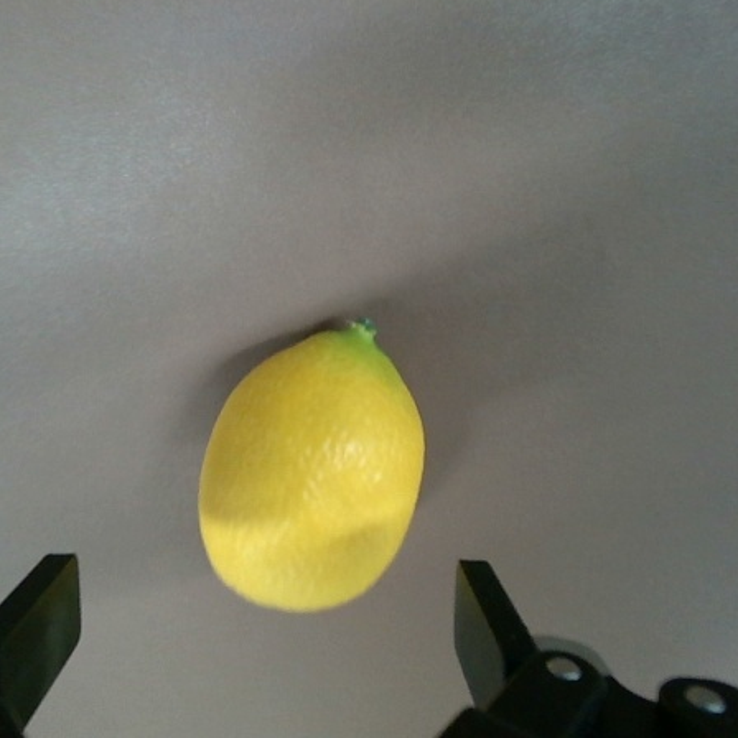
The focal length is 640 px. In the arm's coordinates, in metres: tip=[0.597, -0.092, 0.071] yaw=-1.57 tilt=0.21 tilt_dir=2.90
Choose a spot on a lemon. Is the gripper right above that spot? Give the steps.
Lemon: pixel (310, 470)
Going straight down, the gripper lands at: (271, 572)
Offset right in the image ≈ 0.011 m
Offset up in the image ≈ 0.029 m
Image right, in the arm's axes = (cos(yaw), sin(yaw)) = (cos(-1.57), sin(-1.57)) = (0.001, -1.000)
Image up, in the arm's axes = (-sin(yaw), cos(yaw)) = (1.000, 0.001)
Move = offset right × image right + offset up × image up = 0.011 × (0.001, -1.000) + 0.029 × (1.000, 0.001) = (0.029, -0.011) m
Target = tip + move = (0.597, -0.092) + (0.029, -0.011) = (0.626, -0.103) m
Distance to move = √(0.029² + (-0.011)²) = 0.031 m
Lined up (within 0.02 m)? 0.031 ≥ 0.02, so no
